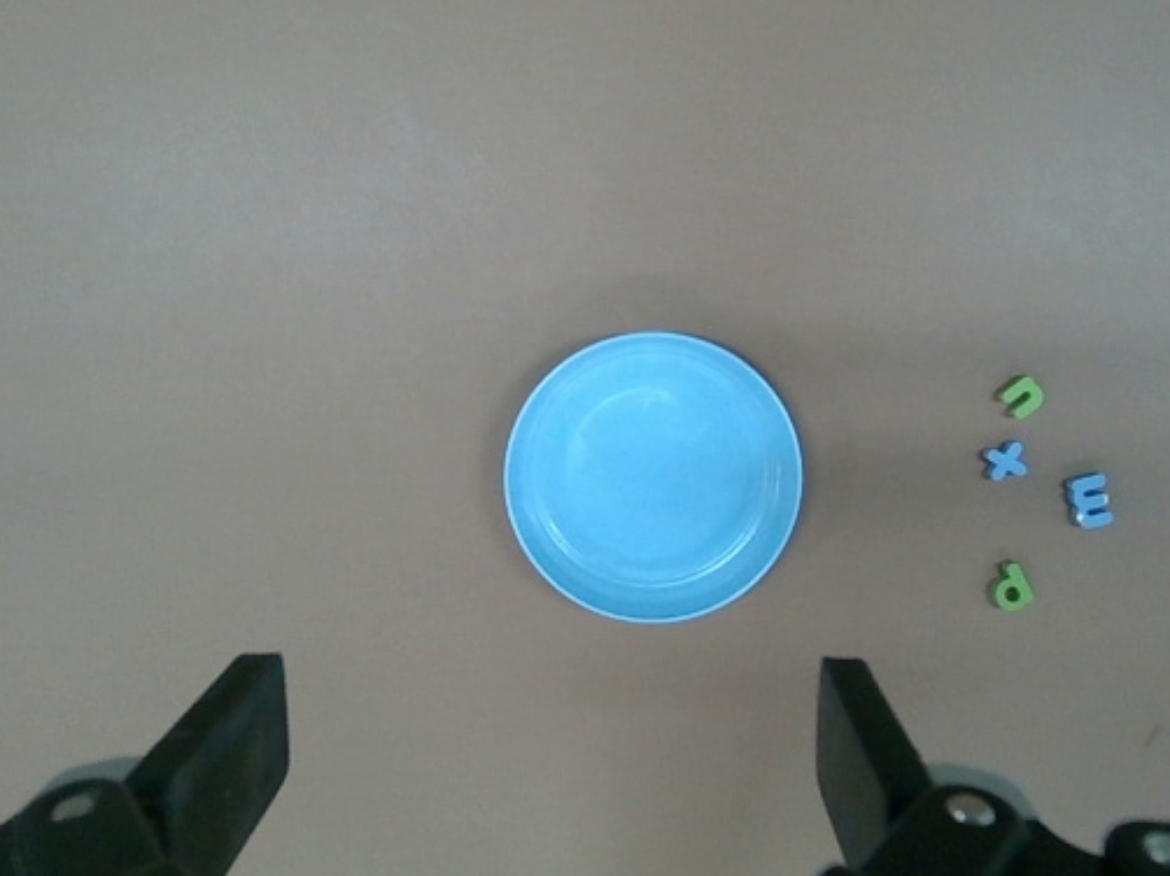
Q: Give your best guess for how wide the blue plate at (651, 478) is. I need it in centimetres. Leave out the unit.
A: 20
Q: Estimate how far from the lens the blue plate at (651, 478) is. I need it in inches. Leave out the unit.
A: 25
